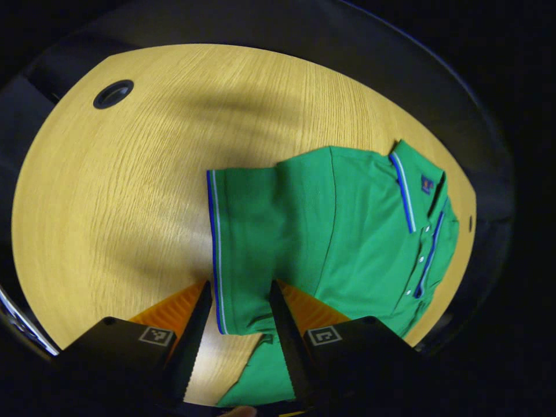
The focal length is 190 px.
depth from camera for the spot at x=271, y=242 About 0.133 m.
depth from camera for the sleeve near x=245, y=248 About 0.128 m.
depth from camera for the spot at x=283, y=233 About 0.136 m.
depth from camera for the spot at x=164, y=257 About 0.115 m.
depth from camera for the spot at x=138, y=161 About 0.115 m.
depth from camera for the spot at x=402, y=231 About 0.172 m.
